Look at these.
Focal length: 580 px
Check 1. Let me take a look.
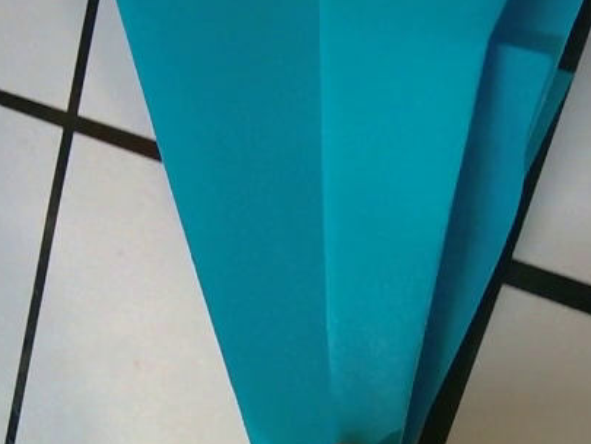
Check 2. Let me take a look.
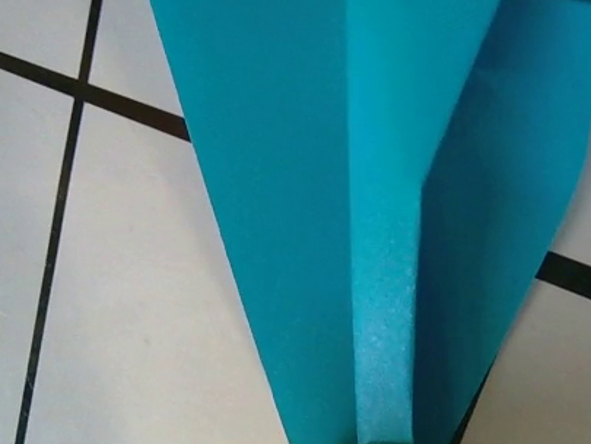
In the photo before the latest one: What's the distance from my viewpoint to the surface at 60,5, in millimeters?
I'd estimate 138 millimetres.
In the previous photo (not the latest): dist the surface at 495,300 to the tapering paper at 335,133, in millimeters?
I get 34 millimetres.
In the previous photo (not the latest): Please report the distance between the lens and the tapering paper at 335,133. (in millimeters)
I'd estimate 89 millimetres.
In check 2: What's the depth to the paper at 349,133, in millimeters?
Looks like 86 millimetres.
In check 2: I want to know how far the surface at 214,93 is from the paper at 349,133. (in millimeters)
Looks like 27 millimetres.
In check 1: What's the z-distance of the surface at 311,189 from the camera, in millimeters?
It's about 94 millimetres away.
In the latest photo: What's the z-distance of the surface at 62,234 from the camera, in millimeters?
136 millimetres, roughly.
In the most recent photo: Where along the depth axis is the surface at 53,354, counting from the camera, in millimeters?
Roughly 139 millimetres from the viewpoint.
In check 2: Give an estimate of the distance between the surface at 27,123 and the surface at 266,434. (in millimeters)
Close to 95 millimetres.
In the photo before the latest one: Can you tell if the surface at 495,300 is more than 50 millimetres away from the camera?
yes
